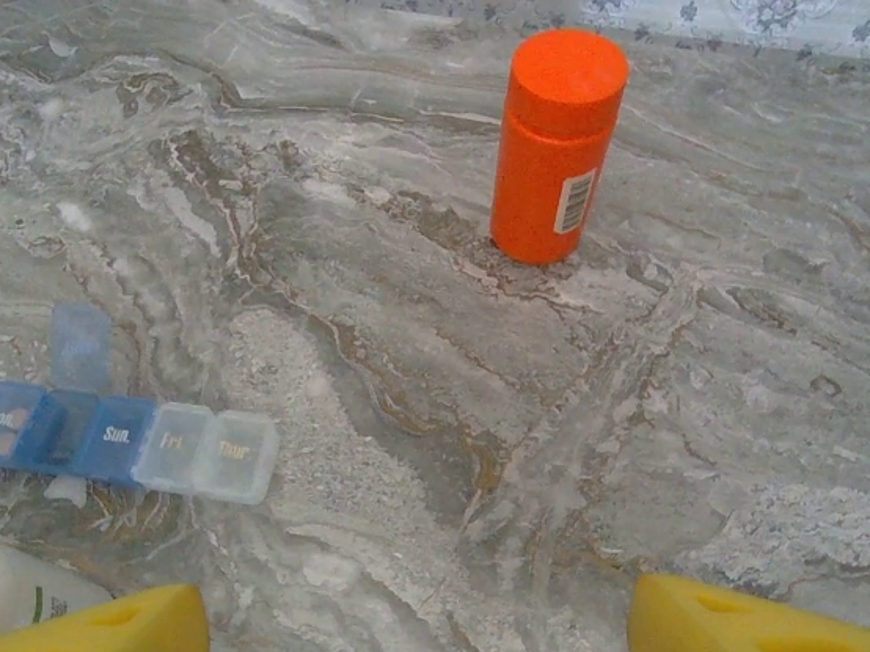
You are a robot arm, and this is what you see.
<question>Which half of the frame is the worse place to drop a tool that must not touch the part of the pill box at (118, 440), right or left?
A: right B: left</question>
<answer>B</answer>
<question>If the gripper were directly over the white bottle at (0, 589) but should be over the orange bottle at (555, 145), which way should it shift to correct the error, right or left?
A: right B: left</question>
<answer>A</answer>
<question>If a box is put right beside the orange bottle at (555, 145) on its right-hand side in the picture, is it horizontally closer to the white bottle at (0, 589) than the orange bottle at (555, 145) is?
A: no B: yes</question>
<answer>A</answer>
<question>Measured horizontally, which side edge of the photo is a shorter distance from the pill box at (118, 440): right or left?
A: left B: right</question>
<answer>A</answer>
